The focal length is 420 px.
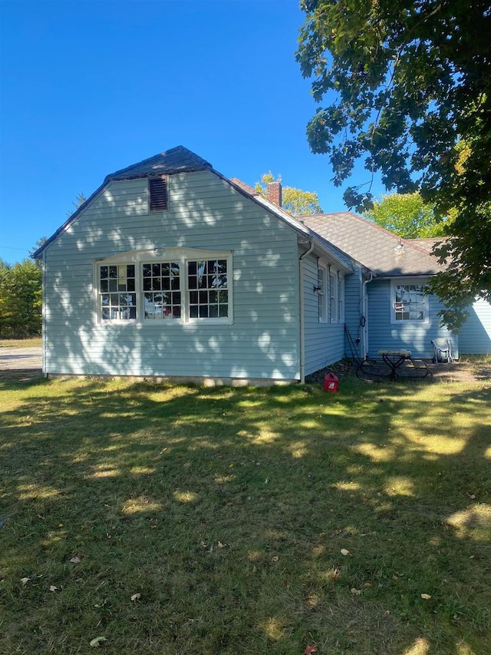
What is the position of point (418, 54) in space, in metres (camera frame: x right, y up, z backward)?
(1.78, 2.81, -4.31)

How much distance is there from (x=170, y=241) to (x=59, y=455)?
5.75 metres

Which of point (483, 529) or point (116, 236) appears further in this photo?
point (116, 236)

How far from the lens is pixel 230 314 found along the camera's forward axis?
9.17 metres

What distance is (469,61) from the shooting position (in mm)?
4141

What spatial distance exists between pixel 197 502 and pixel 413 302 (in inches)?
505

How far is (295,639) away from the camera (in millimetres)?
2150

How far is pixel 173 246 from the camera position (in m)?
9.57

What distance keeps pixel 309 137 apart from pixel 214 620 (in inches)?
201

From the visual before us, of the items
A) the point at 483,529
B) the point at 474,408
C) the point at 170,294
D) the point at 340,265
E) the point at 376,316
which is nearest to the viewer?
the point at 483,529

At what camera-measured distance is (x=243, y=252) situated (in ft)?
29.7

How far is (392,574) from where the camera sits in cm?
266

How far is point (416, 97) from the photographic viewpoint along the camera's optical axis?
197 inches

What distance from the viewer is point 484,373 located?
11.1m

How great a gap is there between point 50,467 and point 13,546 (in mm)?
1712

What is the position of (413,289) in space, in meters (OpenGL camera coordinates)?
(5.88, 1.34, -14.62)

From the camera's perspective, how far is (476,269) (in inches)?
171

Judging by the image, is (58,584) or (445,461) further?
(445,461)

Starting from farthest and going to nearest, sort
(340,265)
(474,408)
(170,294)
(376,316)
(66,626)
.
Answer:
(376,316)
(340,265)
(170,294)
(474,408)
(66,626)

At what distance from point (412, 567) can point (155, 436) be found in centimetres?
393

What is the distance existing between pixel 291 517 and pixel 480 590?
1.41 m

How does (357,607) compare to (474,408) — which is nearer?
(357,607)

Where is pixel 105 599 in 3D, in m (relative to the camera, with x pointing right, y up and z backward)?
(-0.83, -1.60, -2.47)
